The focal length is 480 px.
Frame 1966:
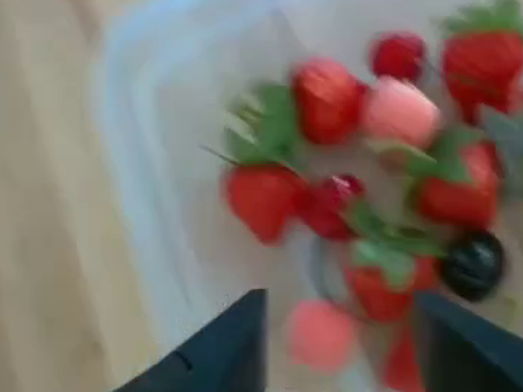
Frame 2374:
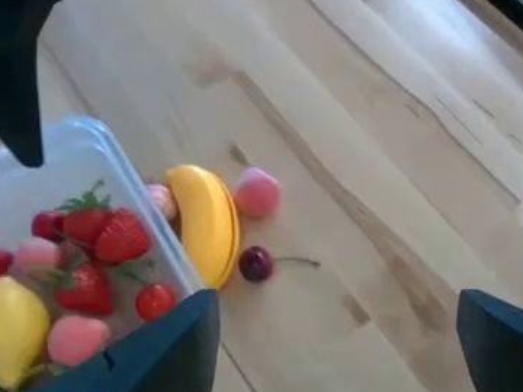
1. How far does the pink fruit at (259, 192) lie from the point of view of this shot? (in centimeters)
31.7 centimeters
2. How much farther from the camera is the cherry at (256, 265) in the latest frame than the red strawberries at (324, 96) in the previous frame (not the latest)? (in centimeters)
13.1 centimeters
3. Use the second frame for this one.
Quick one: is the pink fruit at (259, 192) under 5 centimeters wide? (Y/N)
Y
